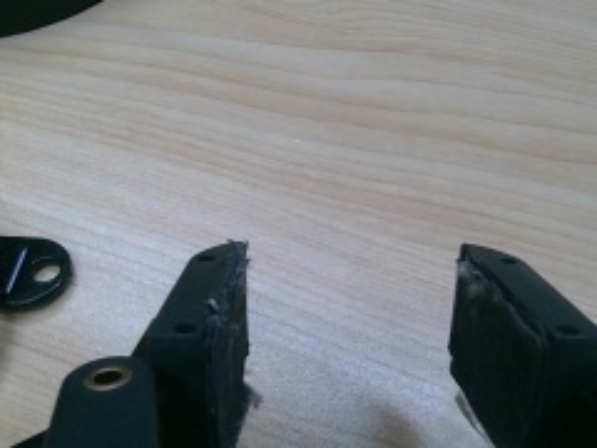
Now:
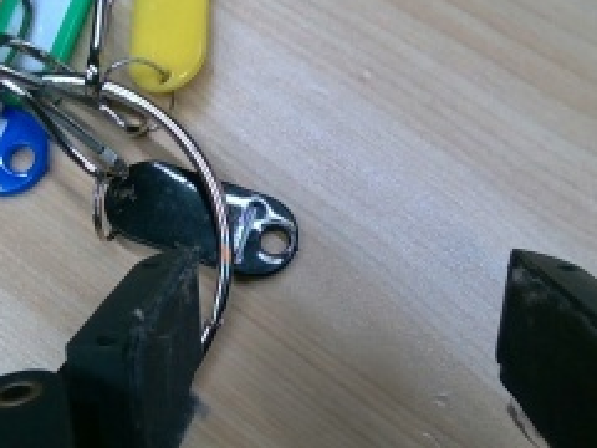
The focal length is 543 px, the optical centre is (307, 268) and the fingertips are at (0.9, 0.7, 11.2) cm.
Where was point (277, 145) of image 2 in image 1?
[44, 199]
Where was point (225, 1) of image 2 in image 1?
out of view
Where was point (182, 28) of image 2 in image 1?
out of view
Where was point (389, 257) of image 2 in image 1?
[170, 263]
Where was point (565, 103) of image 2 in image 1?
[306, 117]
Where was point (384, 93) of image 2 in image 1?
[143, 142]
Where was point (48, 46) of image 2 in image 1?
out of view
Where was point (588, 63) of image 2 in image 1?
[317, 88]
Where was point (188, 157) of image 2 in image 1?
out of view
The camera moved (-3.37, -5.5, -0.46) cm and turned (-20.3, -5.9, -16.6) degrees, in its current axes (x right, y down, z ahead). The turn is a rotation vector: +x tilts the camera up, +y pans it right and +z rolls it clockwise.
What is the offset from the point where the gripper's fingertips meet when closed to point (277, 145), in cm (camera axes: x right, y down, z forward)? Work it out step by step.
Same point in image 1: (44, 199)
Lens distortion: small
Corrected for the turn = (44, 199) rotated by (20.3, 5.9, 16.6) degrees = (141, -80)
Disparity in y = -80 − 145 = -225 px
Pixels from centre = -80 − 268 = -348 px
Depth = (focal length × move down − pixels from centre × move ahead) ÷ disparity = (543 × (-5.5) − (-348) × (-0.46)) ÷ (-225) = (-2986.5 − 160.08) ÷ (-225) = -3146.58 ÷ (-225) = 14.0 cm
Right of the camera = (x − centre x) × depth ÷ focal length = (277 − 307) × 14.0 ÷ 543 = -0.8 cm
Down from the camera = (y − centre y) × depth ÷ focal length = (145 − 268) × 14.0 ÷ 543 = -3.2 cm
From the fingertips = (right, down, depth) − fingertips = (-0.8, -3.2, 14.0) − (0.9, 0.7, 11.2) = (-1.7, -3.9, 2.8) cm
If I closed now, would that point be between the fingertips? no
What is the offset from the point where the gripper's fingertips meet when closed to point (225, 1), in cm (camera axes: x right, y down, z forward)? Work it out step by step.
Same point in image 1: out of view, so can't triangulate
Depth ≈ 14.7 cm
Right of the camera = (x − centre x) × depth ÷ focal length = (225 − 307) × 14.7 ÷ 543 = -2.2 cm
Down from the camera = (y − centre y) × depth ÷ focal length = (1 − 268) × 14.7 ÷ 543 = -7.2 cm
From the fingertips = (right, down, depth) − fingertips = (-2.2, -7.2, 14.7) − (0.9, 0.7, 11.2) = (-3.1, -7.9, 3.5) cm
If I closed now, would that point be between the fingertips? no
